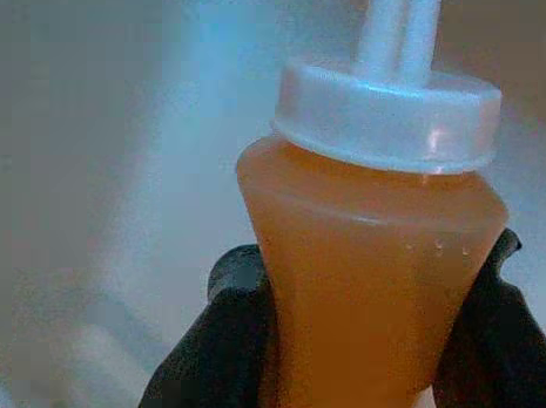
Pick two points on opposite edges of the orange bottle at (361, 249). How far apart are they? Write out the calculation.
Physical size ≈ 3.2 cm
Endpoints: (263, 255), (493, 242)
Apparent size = √((493 - 263)² + (255 - 242)²) = 230 px
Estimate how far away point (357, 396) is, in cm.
7.6
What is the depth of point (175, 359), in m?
0.06
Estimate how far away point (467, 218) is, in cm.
6.2
